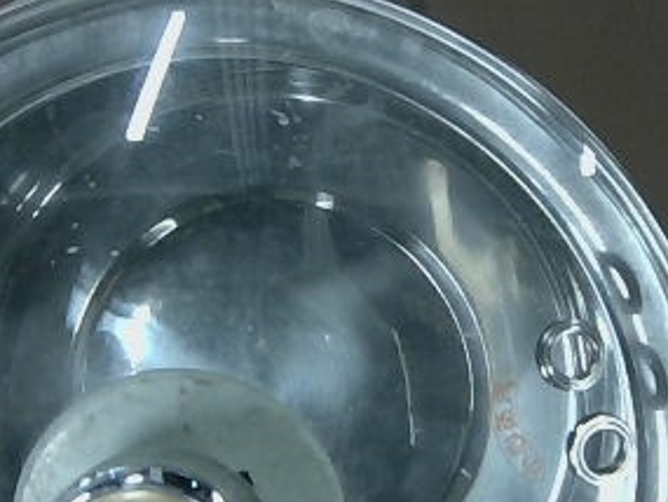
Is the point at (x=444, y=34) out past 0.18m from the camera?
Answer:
yes
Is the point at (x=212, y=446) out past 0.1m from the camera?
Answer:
yes
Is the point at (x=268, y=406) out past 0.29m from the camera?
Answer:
no
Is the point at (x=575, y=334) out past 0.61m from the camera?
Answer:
no
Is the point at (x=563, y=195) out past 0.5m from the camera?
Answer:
no
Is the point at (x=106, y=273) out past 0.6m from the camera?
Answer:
no
